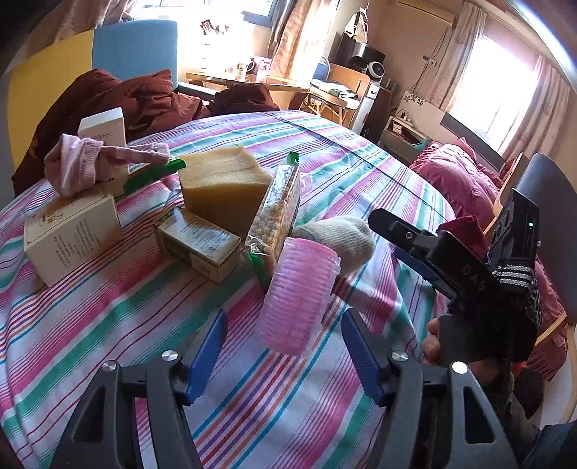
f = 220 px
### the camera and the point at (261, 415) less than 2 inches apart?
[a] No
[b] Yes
a

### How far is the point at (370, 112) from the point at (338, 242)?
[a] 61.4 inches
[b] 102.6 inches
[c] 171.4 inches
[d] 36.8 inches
b

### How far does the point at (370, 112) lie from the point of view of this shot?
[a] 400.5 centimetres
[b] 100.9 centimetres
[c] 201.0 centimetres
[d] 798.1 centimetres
c

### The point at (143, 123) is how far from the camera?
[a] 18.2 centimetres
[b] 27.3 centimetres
b

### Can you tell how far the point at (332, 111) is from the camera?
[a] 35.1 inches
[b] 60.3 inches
b

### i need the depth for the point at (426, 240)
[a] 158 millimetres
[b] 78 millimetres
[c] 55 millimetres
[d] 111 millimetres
d

